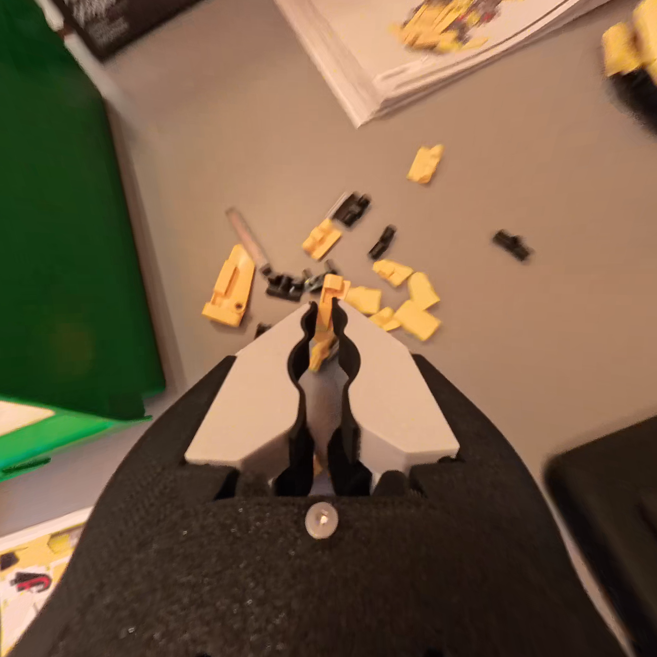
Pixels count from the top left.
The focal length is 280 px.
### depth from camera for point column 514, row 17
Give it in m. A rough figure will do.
0.21

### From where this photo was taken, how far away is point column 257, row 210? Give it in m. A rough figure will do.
0.20

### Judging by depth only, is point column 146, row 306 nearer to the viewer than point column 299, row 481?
no

